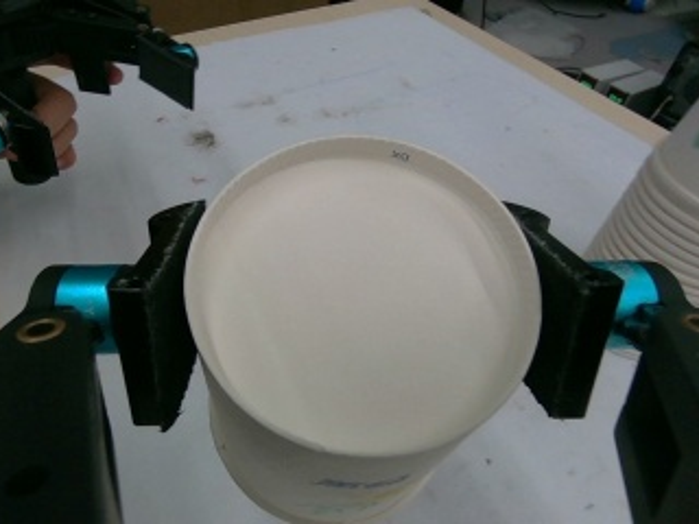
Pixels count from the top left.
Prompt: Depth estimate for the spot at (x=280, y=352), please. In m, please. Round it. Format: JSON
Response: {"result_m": 0.08}

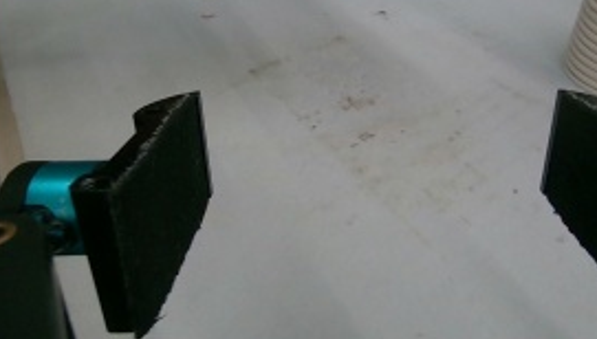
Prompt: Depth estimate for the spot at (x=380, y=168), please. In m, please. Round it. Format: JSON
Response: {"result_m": 0.25}

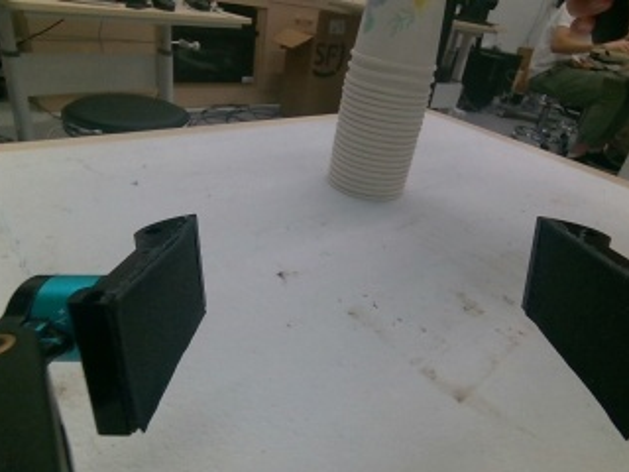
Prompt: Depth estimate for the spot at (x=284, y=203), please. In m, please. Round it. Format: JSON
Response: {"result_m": 0.34}

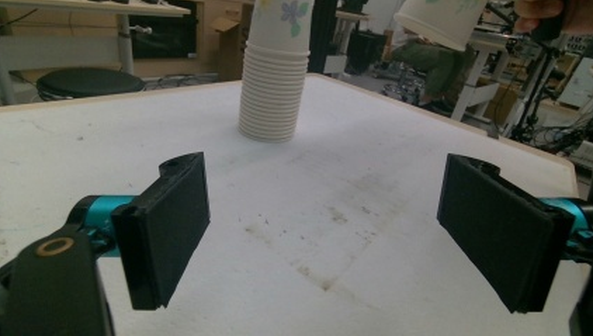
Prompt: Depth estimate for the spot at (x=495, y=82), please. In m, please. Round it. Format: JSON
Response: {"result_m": 2.79}

